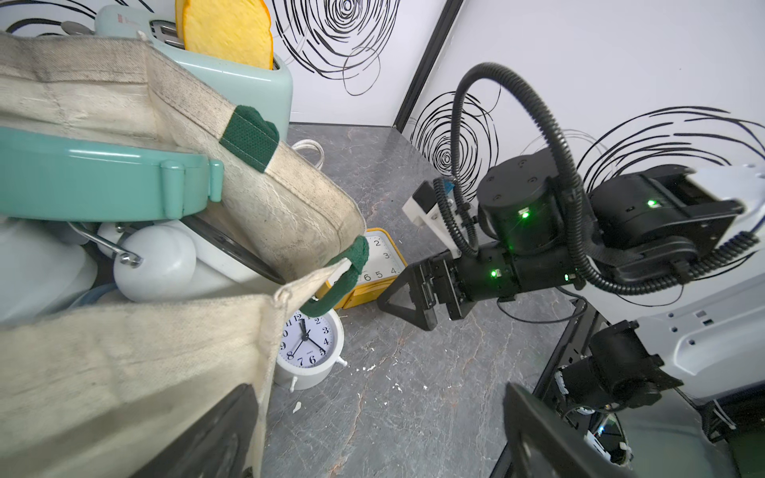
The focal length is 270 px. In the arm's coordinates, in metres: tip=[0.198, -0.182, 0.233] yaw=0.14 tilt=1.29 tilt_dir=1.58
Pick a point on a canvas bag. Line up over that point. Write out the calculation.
Canvas bag: pixel (112, 375)
Where the gripper would land: (279, 477)
Error right in the image ≈ -0.090 m
Error up in the image ≈ 0.005 m
Image right, in the arm's axes = (cos(yaw), sin(yaw)) = (cos(0.14), sin(0.14)) = (0.990, 0.140)
Image up, in the arm's axes = (-sin(yaw), cos(yaw)) = (-0.140, 0.990)
Move = error right × image right + error up × image up = -0.090 × (0.990, 0.140) + 0.005 × (-0.140, 0.990) = (-0.090, -0.008) m
New position = tip + move = (0.198, -0.182) + (-0.090, -0.008) = (0.108, -0.190) m
Length of the move = √((-0.090)² + (-0.008)²) = 0.090 m
Lined up before the move (within 0.02 m)? 0.090 ≥ 0.02, so no
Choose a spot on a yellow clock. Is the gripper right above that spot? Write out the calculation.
Yellow clock: pixel (386, 263)
Where the gripper would land: (279, 477)
Error right in the image ≈ 0.098 m
Error up in the image ≈ 0.249 m
Image right, in the arm's axes = (cos(yaw), sin(yaw)) = (cos(0.14), sin(0.14)) = (0.990, 0.140)
Image up, in the arm's axes = (-sin(yaw), cos(yaw)) = (-0.140, 0.990)
Move = error right × image right + error up × image up = 0.098 × (0.990, 0.140) + 0.249 × (-0.140, 0.990) = (0.062, 0.260) m
New position = tip + move = (0.198, -0.182) + (0.062, 0.260) = (0.260, 0.078) m
Length of the move = √(0.062² + 0.260²) = 0.267 m
Lined up (within 0.02 m)? 0.267 ≥ 0.02, so no
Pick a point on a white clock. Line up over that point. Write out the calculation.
White clock: pixel (312, 335)
Where the gripper would land: (279, 477)
Error right in the image ≈ 0.002 m
Error up in the image ≈ 0.116 m
Image right, in the arm's axes = (cos(yaw), sin(yaw)) = (cos(0.14), sin(0.14)) = (0.990, 0.140)
Image up, in the arm's axes = (-sin(yaw), cos(yaw)) = (-0.140, 0.990)
Move = error right × image right + error up × image up = 0.002 × (0.990, 0.140) + 0.116 × (-0.140, 0.990) = (-0.014, 0.115) m
New position = tip + move = (0.198, -0.182) + (-0.014, 0.115) = (0.184, -0.067) m
Length of the move = √((-0.014)² + 0.115²) = 0.116 m
Lined up before the move (within 0.02 m)? 0.116 ≥ 0.02, so no
